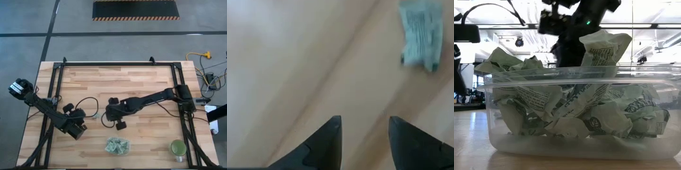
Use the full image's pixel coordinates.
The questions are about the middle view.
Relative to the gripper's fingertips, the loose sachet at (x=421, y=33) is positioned 46 mm right, 41 mm up and 67 mm forward.
